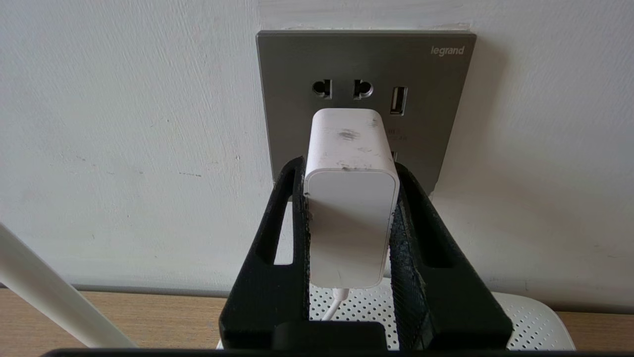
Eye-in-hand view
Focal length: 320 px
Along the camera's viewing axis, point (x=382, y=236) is 112 mm out.
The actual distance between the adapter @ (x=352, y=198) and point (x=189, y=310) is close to 186 mm.
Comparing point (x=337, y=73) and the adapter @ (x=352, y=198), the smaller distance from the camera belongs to the adapter @ (x=352, y=198).
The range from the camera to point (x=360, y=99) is 135 mm.
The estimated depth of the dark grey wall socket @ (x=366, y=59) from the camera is 125 mm.
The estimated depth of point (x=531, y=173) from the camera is 163 mm.
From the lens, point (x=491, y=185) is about 169 mm away.
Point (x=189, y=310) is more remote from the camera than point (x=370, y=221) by 123 mm.
